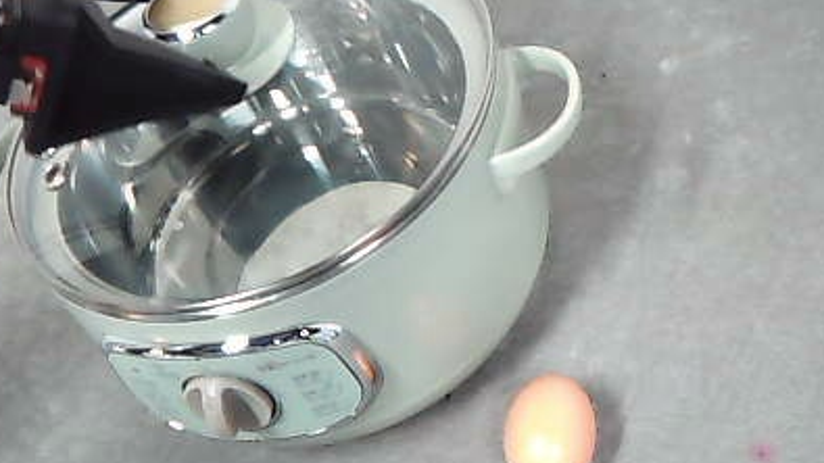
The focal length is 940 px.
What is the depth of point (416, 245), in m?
0.388
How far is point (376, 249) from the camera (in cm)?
37.6
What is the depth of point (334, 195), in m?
0.562
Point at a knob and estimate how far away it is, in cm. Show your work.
Position in the image: (234, 407)
Edges: (190, 407), (276, 407)
Span in the image = 276 − 190 = 86 px
True span ≈ 3.9 cm
Distance = focal length × true span ÷ span in the image = 940 × 3.9 ÷ 86 = 42.6 cm
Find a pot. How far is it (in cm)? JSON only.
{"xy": [240, 328], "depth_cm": 38.2}
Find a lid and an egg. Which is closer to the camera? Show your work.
Lid: pixel (211, 213), depth ≈ 54.0 cm
Egg: pixel (549, 436), depth ≈ 41.9 cm
Comparison: 41.9 < 54.0
Answer: egg
